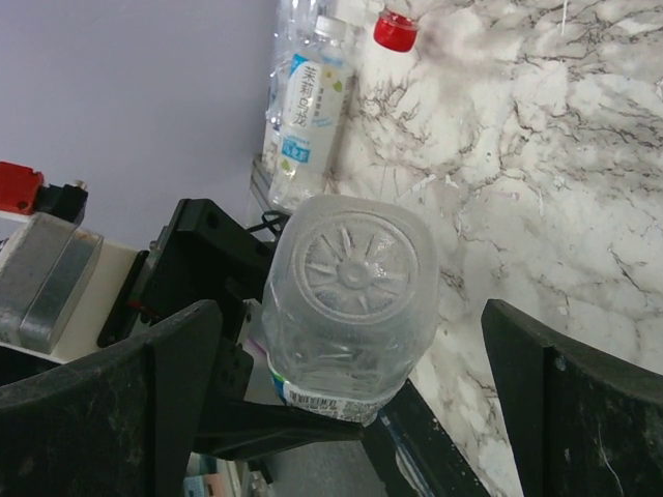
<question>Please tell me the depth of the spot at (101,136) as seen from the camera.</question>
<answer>729 mm</answer>
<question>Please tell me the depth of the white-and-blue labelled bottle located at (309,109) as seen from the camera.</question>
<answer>462 mm</answer>
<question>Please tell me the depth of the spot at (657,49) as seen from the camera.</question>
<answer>196 mm</answer>
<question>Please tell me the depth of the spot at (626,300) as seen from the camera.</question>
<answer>213 mm</answer>
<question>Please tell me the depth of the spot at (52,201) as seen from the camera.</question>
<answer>171 mm</answer>
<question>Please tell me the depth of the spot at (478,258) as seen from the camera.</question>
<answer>311 mm</answer>
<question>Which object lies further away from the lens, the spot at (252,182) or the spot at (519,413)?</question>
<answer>the spot at (252,182)</answer>
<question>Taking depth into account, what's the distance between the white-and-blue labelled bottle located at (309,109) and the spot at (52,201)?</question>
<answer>326 mm</answer>
